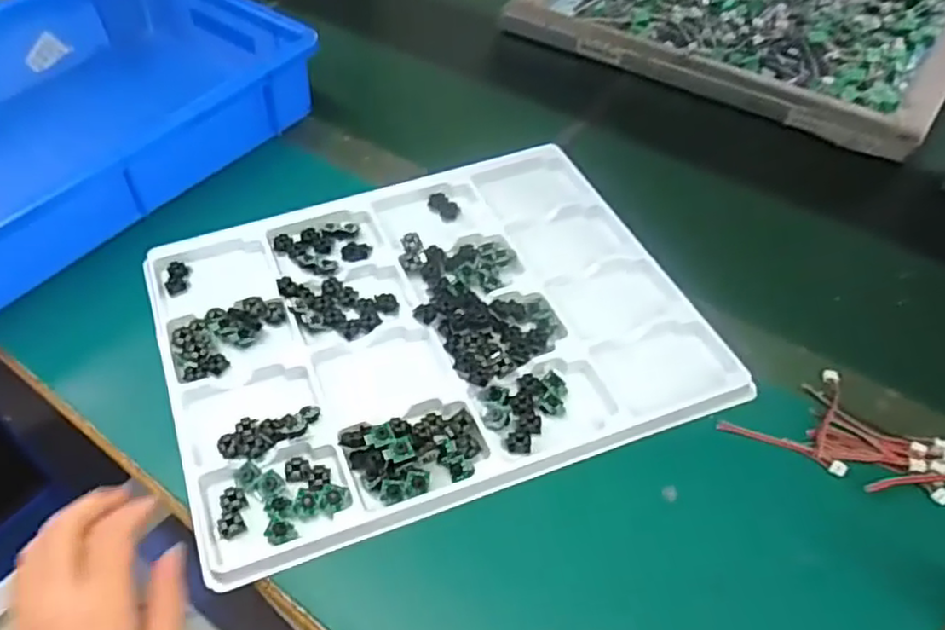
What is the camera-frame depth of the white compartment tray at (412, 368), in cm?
47.9
